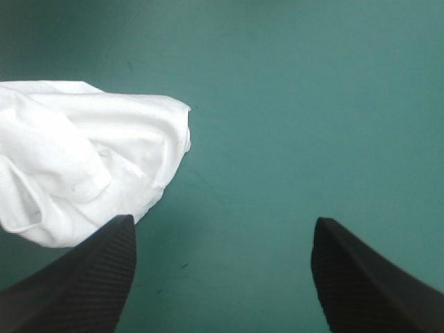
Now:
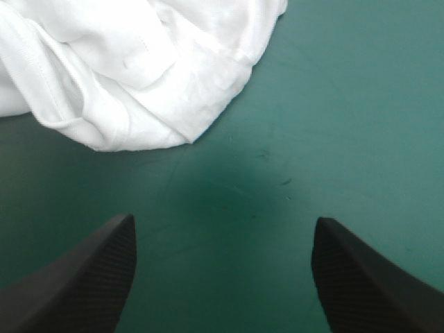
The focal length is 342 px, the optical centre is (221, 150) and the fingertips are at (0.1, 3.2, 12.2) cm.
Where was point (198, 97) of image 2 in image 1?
[125, 209]
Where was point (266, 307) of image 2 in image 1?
out of view
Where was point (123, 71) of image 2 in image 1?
[71, 194]
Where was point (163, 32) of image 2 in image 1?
[101, 163]
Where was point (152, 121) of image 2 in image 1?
[91, 226]
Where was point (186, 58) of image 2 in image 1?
[118, 182]
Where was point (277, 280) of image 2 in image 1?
out of view
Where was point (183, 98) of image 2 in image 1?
[113, 209]
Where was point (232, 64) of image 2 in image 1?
[149, 190]
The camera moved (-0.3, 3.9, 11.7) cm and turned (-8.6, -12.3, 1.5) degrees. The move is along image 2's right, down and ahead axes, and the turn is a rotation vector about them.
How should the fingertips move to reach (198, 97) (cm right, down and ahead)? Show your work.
Same point in image 1: (125, 209)
Lens distortion: small
Without the rotation = (125, 209) rotated by (8.6, 12.3, -1.5) degrees = (203, 157)
Parallax in y = 157 - 97 = 60 px
Pixels from centre = 157 - 150 = 7 px
Depth = (focal length * move down - pixels from centre * move ahead) / parallax = (342 * 3.9 - 7 * 11.7) / 60 = (1333.8 - 81.9) / 60 = 1251.9 / 60 = 20.9 cm
Right of the camera = (x - centre x) * depth / focal length = (198 - 221) * 20.9 / 342 = -1.4 cm
Down from the camera = (y - centre y) * depth / focal length = (97 - 150) * 20.9 / 342 = -3.2 cm
From the fingertips = (right, down, depth) - fingertips = (-1.4, -3.2, 20.9) - (0.1, 3.2, 12.2) = (-1.5, -6.4, 8.7) cm
Between the fingers? no
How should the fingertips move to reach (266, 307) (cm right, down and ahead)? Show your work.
Same point in image 1: out of view, so can't triangulate
Depth by eye: about 22.0 cm
Right of the camera = (x - centre x) * depth / focal length = (266 - 221) * 22.0 / 342 = 2.9 cm
Down from the camera = (y - centre y) * depth / focal length = (307 - 150) * 22.0 / 342 = 10.1 cm
From the fingertips = (right, down, depth) - fingertips = (2.9, 10.1, 22.0) - (0.1, 3.2, 12.2) = (2.8, 6.9, 9.8) cm
Between the fingers? no
